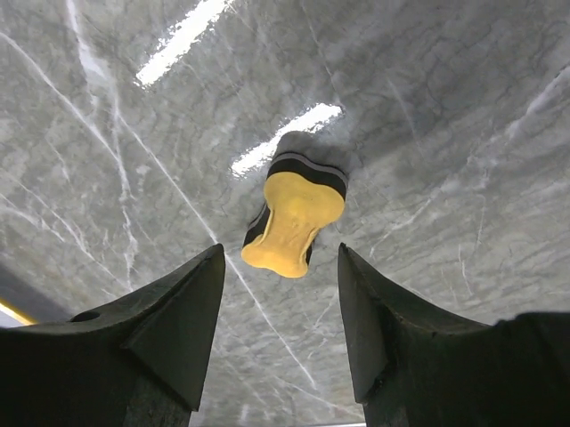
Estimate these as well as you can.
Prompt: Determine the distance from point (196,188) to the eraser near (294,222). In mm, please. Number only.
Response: 60

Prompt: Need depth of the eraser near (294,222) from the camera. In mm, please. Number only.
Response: 169

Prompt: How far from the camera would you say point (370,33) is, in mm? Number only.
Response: 124

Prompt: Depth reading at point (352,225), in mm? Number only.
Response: 192

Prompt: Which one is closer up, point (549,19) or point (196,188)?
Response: point (549,19)

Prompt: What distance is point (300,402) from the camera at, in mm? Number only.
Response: 409

